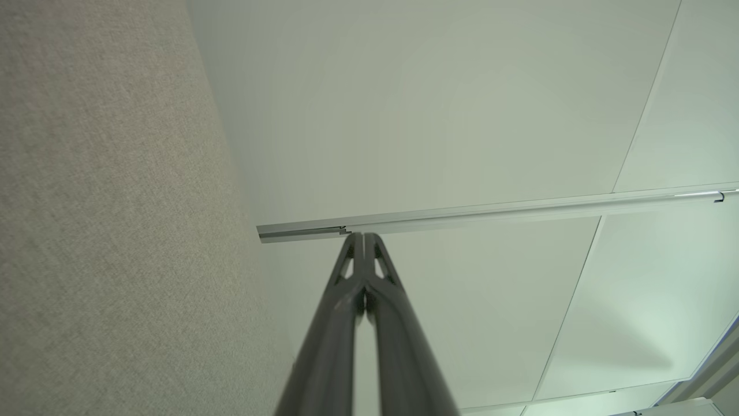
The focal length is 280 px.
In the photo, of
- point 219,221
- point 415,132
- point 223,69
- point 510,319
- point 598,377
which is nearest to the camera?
point 219,221

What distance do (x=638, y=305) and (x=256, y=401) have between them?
137.1cm

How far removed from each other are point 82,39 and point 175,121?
0.09 m

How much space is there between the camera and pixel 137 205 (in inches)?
7.72

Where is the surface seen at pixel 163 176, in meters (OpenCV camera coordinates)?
(-0.169, -0.036, 0.228)

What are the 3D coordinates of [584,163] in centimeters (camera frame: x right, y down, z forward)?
(57.7, -15.3, 74.6)

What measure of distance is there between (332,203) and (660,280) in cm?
120.7

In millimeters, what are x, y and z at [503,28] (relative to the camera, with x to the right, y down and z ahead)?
(277, -398, 575)

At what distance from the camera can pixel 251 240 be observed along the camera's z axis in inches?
15.75

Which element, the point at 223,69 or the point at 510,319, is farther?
the point at 510,319

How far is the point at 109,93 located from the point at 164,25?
0.421ft

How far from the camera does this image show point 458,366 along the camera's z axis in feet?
3.72

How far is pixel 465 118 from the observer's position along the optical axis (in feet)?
2.19

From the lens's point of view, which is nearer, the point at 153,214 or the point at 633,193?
the point at 153,214

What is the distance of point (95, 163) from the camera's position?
0.547 feet

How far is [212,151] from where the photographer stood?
321 millimetres

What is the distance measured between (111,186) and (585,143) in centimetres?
92.0

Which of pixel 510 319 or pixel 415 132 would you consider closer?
pixel 415 132

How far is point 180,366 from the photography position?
0.721 ft

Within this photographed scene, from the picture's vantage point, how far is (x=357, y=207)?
764 millimetres

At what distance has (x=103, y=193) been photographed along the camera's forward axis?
170mm

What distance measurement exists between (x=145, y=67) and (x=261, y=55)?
0.41 metres

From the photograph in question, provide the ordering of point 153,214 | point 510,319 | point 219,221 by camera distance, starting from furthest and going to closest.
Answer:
1. point 510,319
2. point 219,221
3. point 153,214
